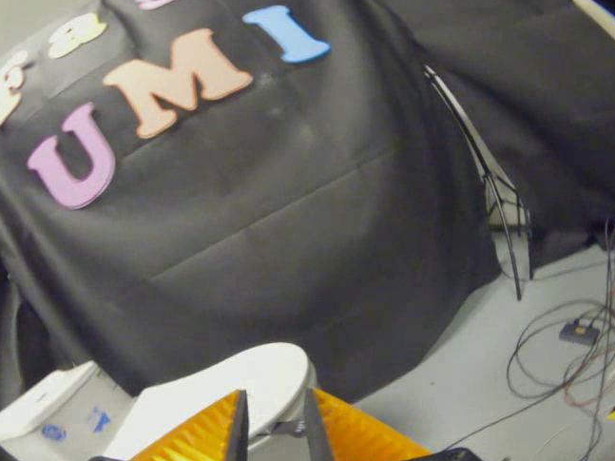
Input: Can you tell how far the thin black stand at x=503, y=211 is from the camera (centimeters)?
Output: About 102.7 cm from the camera.
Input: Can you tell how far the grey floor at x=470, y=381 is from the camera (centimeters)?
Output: About 74.3 cm from the camera.
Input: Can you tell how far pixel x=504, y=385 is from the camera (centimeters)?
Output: About 64.4 cm from the camera.
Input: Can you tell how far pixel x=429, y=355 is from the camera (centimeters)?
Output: About 95.5 cm from the camera.
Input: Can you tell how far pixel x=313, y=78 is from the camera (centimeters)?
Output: About 77.5 cm from the camera.
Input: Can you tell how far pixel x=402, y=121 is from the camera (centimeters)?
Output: About 80.9 cm from the camera.
